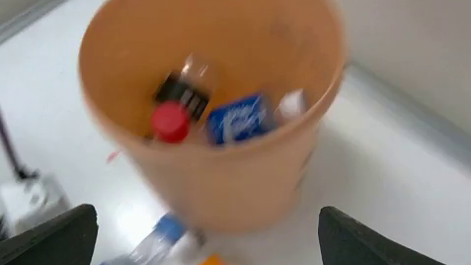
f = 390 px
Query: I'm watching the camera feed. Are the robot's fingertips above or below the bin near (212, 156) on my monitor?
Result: below
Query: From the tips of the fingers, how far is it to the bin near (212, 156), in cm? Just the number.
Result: 13.9
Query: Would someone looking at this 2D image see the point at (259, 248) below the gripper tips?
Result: yes
